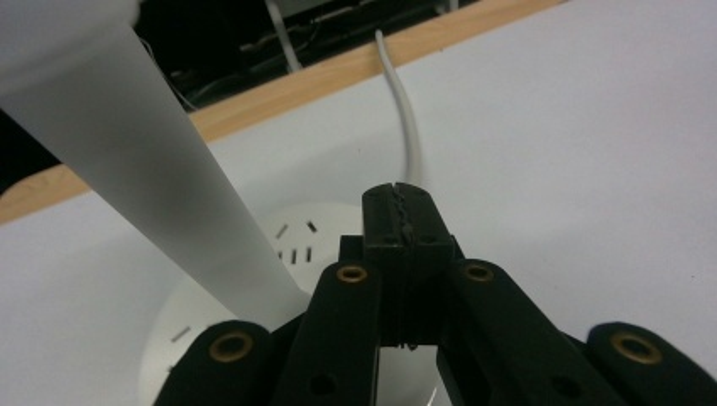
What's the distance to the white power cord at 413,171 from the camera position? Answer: roughly 207 mm
